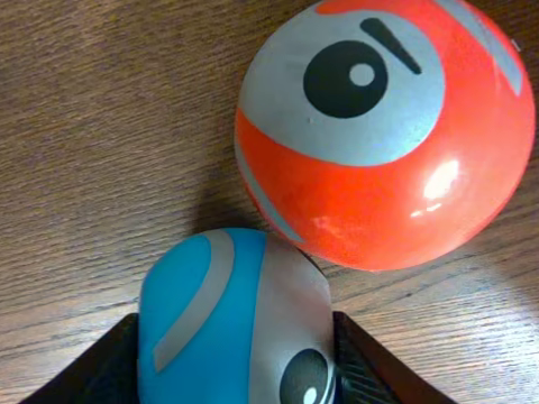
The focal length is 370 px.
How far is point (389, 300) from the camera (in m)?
0.126
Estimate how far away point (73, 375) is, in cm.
6.3
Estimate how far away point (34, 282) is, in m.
0.139
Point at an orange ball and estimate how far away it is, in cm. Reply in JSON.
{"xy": [386, 111], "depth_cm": 5.4}
